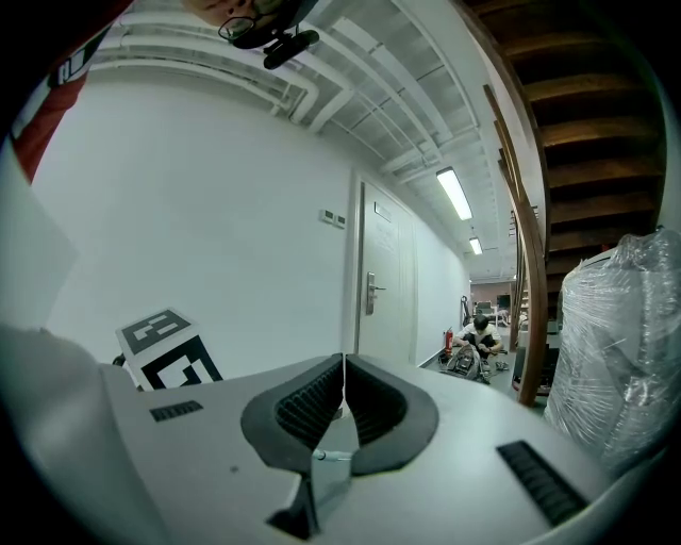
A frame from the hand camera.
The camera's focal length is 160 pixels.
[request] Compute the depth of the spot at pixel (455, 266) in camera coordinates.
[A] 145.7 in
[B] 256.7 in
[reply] A
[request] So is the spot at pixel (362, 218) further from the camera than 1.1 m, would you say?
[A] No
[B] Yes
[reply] B
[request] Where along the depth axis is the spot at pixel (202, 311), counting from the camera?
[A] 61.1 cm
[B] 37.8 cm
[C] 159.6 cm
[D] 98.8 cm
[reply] A
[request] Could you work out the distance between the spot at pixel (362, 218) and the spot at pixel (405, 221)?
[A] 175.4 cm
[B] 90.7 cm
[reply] B
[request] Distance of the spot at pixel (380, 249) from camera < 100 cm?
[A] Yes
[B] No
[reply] B
